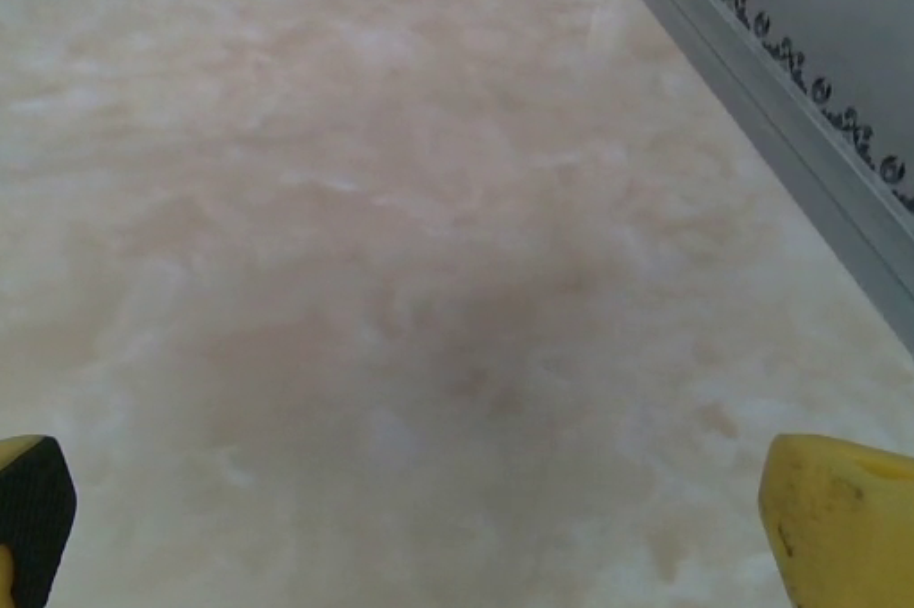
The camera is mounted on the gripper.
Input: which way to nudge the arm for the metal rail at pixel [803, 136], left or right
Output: right
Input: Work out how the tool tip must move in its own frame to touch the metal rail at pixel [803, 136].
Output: 7.7 inches right; 1.9 inches down; 10.1 inches forward
